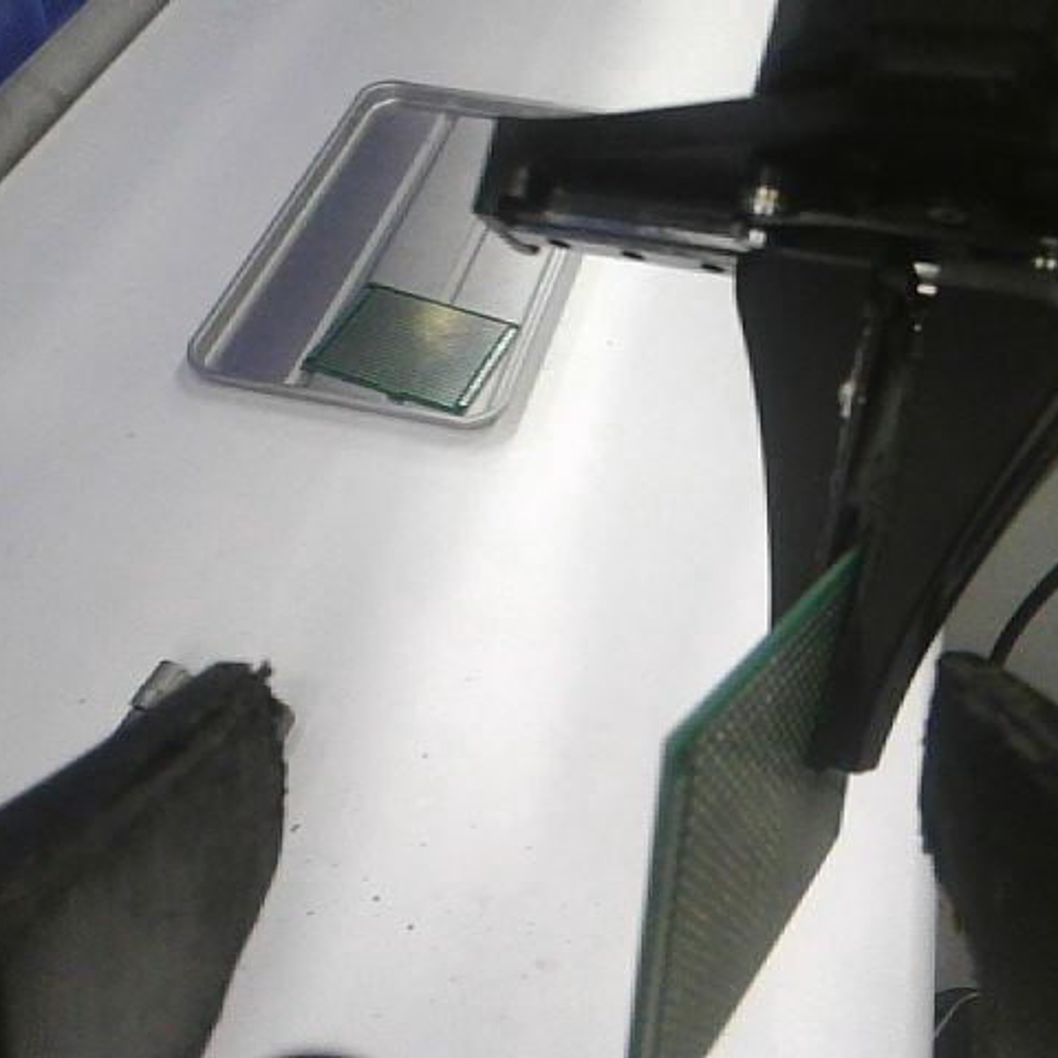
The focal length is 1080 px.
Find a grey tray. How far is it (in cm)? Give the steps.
Location: (375, 219)
Opposite edges: (271, 225), (570, 279)
Apparent size = sqrt((570 - 271)^2 + (279 - 225)^2) = 304 px
True size: about 15.1 cm
Distance from the camera = focal length * true size / apparent size = 1080 * 15.1 / 304 = 53.6 cm
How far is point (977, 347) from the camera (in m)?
0.141
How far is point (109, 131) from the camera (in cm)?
60.2
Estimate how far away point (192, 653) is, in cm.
39.4
